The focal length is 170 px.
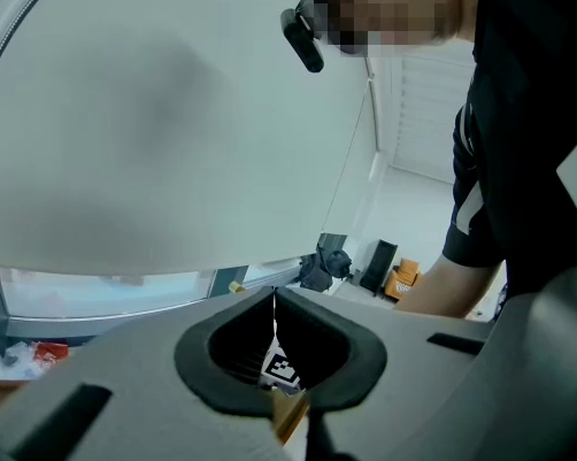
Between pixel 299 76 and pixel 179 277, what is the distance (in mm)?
1093

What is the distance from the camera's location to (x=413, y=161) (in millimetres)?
2974

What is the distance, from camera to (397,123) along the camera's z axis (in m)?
2.067

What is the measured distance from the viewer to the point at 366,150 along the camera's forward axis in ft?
6.311

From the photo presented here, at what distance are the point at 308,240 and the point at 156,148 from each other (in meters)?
1.114

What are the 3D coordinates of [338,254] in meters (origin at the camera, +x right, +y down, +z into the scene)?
(0.656, 0.323, 2.277)

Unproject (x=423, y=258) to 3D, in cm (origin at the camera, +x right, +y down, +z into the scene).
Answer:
(277.0, 63.4, 316.9)

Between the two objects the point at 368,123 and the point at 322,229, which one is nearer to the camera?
the point at 322,229

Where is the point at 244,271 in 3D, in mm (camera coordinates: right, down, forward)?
(-201, 194, 782)

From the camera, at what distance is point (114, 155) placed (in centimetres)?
22.0

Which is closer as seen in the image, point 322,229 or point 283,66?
point 283,66

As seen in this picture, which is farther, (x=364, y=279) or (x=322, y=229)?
(x=364, y=279)

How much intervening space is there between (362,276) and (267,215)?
10.887 feet

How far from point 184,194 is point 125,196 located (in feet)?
0.470

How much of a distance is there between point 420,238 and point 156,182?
4.149 metres

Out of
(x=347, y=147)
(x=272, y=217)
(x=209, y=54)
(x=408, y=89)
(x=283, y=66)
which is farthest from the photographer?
(x=408, y=89)

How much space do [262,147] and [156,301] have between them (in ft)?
2.701

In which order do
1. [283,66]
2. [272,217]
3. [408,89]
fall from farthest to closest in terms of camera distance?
[408,89], [272,217], [283,66]

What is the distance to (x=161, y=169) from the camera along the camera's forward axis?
31.5cm

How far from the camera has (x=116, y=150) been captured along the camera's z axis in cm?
21.9

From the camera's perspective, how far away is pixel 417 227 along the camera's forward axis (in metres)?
3.186

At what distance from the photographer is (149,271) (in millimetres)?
384

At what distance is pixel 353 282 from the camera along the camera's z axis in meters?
3.524
